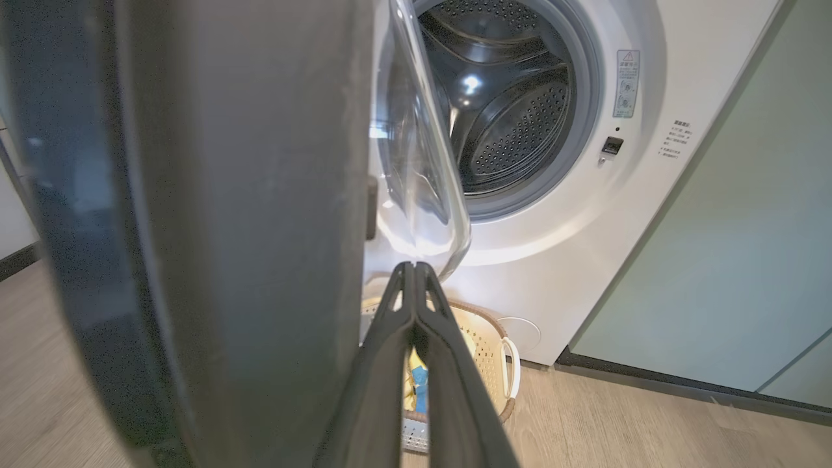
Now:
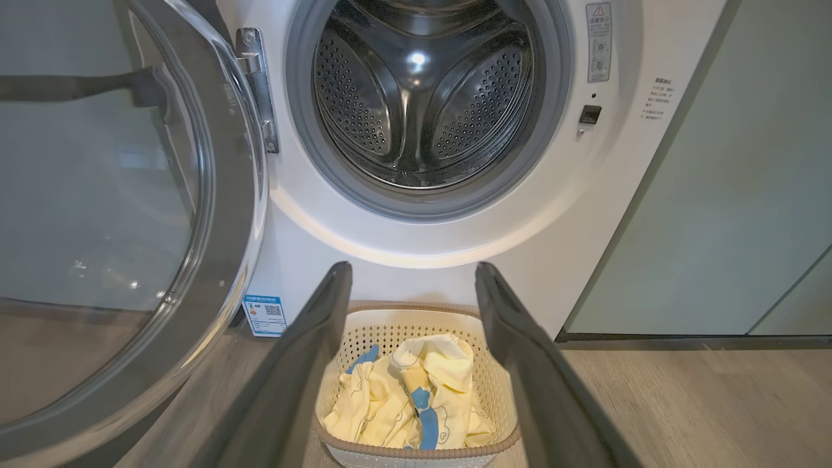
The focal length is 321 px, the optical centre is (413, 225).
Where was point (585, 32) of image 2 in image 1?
[615, 74]
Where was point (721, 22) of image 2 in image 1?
[740, 78]
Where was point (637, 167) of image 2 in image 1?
[652, 199]
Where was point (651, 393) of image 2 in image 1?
[646, 430]
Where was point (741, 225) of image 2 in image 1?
[754, 274]
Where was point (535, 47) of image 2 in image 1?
[571, 83]
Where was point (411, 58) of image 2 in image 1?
[465, 81]
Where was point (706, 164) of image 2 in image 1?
[720, 206]
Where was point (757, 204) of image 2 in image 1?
[771, 255]
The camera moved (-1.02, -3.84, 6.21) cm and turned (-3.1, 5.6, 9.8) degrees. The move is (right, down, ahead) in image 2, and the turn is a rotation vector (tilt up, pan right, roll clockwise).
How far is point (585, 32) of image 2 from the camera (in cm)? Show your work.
Match in image 1: (615, 74)
Lens distortion: small
Corrected for the turn = (615, 74) rotated by (3.1, -5.6, -9.8) degrees = (550, 31)
Disparity in x = 550 - 585 = -35 px
Pixels from centre = 550 - 413 = 137 px
Depth = (focal length * move right - pixels from centre * move ahead) / disparity = (321 * (-1.02) - 137 * 6.21) / (-35) = (-327.42 - 850.77) / (-35) = -1178.19 / (-35) = 33.7 cm
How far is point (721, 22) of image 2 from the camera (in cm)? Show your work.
Match in image 1: (740, 78)
Lens distortion: too large to triangulate
Depth ~ 30.8 cm
